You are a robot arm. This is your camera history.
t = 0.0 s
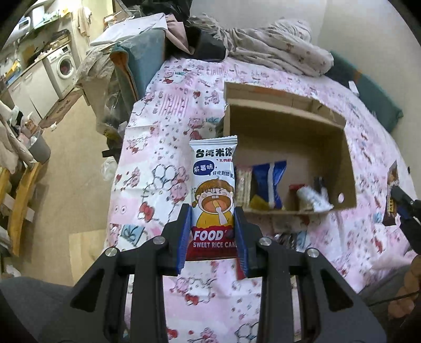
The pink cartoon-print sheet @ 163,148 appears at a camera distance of 39cm.
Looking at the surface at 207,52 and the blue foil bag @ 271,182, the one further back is the surface at 207,52.
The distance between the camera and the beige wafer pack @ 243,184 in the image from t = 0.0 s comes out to 32cm.
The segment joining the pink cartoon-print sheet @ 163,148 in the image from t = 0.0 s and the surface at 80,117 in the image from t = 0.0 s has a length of 157cm.
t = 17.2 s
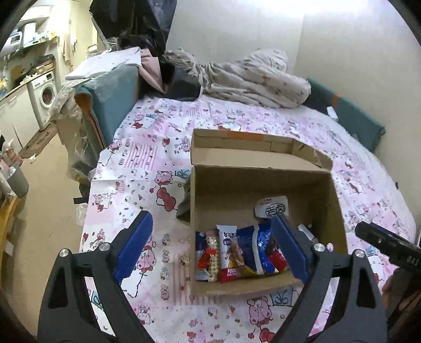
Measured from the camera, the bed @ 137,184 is 37cm away.
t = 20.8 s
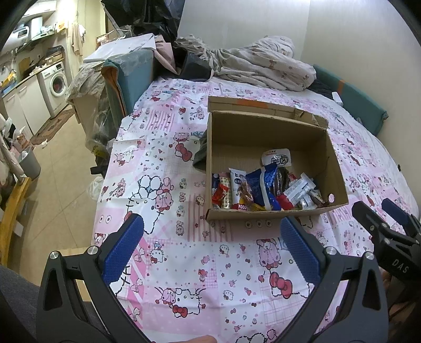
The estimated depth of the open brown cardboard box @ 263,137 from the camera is 35cm.
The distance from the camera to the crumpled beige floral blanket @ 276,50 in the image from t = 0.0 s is 74cm.
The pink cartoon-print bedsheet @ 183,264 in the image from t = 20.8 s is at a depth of 23cm.
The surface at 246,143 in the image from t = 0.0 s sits 36cm from the camera.
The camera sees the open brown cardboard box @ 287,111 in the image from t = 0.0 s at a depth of 28cm.
